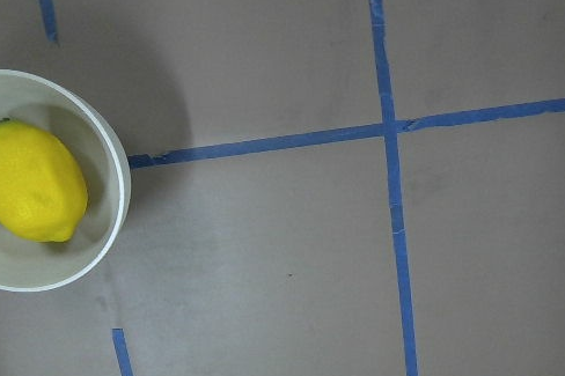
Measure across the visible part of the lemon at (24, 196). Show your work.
Actual span ≈ 7.4 cm
Edges: (6, 228), (58, 137)
Apparent span = √((58 − 6)² + (228 − 137)²) = 105 px
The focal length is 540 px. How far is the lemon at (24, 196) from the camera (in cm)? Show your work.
Distance = focal length × actual span / apparent span = 540 × 7.4 / 105 = 38.1 cm
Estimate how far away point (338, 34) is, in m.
0.405
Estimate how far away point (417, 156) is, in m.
0.426
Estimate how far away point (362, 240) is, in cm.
44.2
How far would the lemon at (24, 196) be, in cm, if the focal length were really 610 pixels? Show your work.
Distance = focal length × actual span / apparent span = 610 × 7.4 / 105 = 43.0 cm
